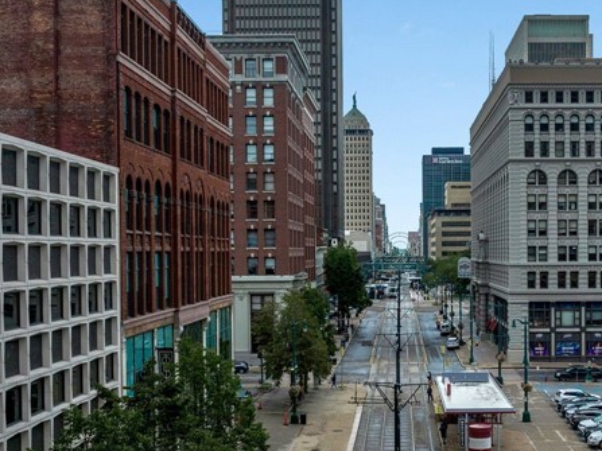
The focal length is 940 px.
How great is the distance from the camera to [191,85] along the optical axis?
67.0 metres

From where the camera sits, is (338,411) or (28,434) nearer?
(28,434)

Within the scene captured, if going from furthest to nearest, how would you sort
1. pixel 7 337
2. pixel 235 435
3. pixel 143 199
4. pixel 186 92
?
1. pixel 186 92
2. pixel 143 199
3. pixel 235 435
4. pixel 7 337

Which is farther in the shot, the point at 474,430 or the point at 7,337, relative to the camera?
the point at 474,430

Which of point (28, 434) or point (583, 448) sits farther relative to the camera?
point (583, 448)

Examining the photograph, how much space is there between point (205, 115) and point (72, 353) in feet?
116

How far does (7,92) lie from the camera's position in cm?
4824

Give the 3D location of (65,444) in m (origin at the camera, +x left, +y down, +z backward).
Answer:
(6.35, 6.01, -26.24)

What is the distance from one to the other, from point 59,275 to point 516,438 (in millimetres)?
38015

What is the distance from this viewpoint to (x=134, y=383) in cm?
4702

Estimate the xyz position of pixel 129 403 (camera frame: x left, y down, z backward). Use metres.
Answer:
(6.28, 6.64, -35.62)

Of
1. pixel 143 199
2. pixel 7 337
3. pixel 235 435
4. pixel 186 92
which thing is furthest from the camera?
pixel 186 92

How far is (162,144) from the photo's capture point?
5807cm

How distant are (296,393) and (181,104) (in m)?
24.8

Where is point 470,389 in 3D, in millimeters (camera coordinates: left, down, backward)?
(-11317, 10976, -61412)

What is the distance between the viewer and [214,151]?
7488cm

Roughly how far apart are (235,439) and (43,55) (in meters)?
22.9

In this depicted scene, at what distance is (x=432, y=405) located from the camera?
72507 mm

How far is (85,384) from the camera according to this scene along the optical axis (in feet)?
128

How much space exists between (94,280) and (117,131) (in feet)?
36.6

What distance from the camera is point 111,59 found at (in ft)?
161

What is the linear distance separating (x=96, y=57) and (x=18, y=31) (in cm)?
375

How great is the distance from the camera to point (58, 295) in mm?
36626
